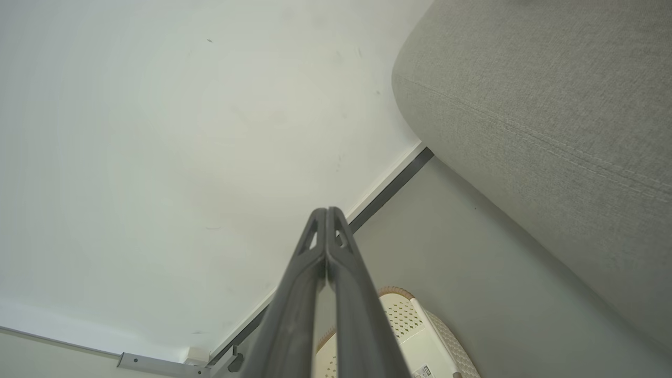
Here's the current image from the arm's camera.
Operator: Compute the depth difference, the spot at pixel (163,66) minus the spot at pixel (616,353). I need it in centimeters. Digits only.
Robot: 19
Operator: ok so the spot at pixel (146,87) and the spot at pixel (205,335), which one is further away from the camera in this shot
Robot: spot at pixel (205,335)
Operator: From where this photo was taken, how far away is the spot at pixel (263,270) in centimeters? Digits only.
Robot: 78
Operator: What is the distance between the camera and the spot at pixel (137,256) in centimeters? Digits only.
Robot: 67
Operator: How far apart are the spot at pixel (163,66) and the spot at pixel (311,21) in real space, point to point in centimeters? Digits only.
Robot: 29
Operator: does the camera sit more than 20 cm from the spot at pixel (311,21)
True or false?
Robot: True
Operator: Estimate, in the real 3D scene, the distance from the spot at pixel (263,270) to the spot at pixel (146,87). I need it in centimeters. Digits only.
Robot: 55
